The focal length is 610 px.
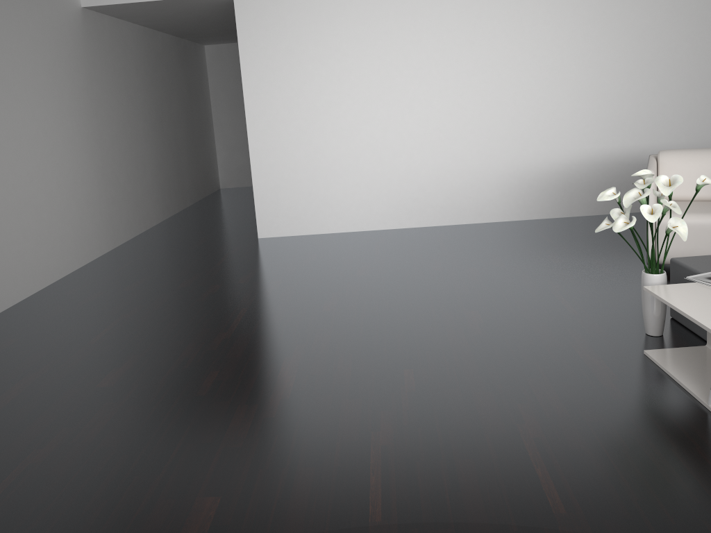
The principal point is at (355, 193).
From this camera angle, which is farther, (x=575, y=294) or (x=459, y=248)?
(x=459, y=248)

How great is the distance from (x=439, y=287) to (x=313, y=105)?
2.41 m

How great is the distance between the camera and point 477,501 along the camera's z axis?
1848 mm

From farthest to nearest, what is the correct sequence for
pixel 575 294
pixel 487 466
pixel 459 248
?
1. pixel 459 248
2. pixel 575 294
3. pixel 487 466

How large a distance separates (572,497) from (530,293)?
6.29 ft

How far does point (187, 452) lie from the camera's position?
7.34 feet

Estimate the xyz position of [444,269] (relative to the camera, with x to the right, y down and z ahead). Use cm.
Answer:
(63, 54, 432)

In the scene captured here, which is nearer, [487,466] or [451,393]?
[487,466]

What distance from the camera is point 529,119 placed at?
18.3 feet

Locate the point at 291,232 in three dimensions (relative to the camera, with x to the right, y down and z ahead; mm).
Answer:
(-606, 372, 5828)

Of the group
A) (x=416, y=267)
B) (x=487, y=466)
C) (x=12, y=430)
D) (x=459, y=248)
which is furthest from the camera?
(x=459, y=248)

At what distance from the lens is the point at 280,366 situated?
9.57 feet

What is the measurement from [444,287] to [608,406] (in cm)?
165

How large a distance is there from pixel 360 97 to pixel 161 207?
3.02 meters

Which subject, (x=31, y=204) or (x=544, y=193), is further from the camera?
(x=544, y=193)

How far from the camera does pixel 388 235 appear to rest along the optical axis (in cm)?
553

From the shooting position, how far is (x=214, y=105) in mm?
9668

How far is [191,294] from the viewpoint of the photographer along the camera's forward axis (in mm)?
4194

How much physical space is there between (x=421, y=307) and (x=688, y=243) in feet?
5.54

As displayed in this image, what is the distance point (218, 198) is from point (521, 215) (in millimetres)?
4678

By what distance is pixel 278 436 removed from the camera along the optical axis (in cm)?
230

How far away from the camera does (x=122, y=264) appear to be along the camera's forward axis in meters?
5.24

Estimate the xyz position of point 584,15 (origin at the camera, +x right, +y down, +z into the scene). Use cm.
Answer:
(203, -158, 543)
